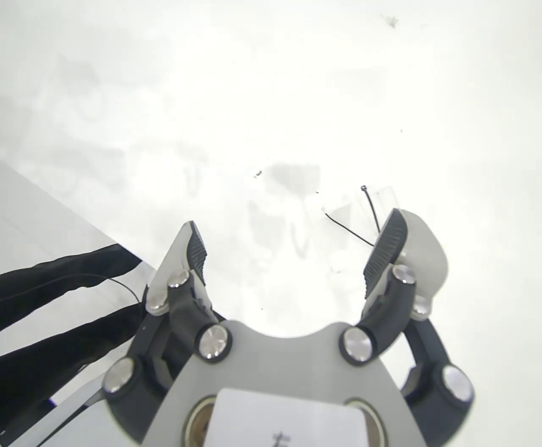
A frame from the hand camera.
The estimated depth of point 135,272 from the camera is 113 cm.
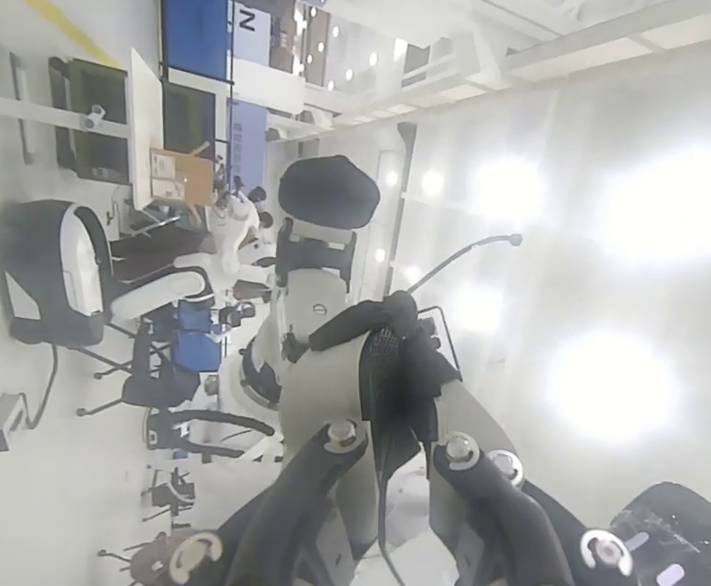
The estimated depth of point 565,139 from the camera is 454 cm.
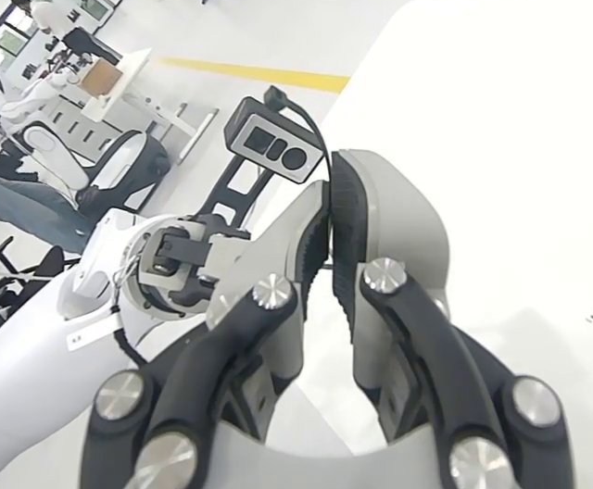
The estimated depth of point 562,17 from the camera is 42 cm.
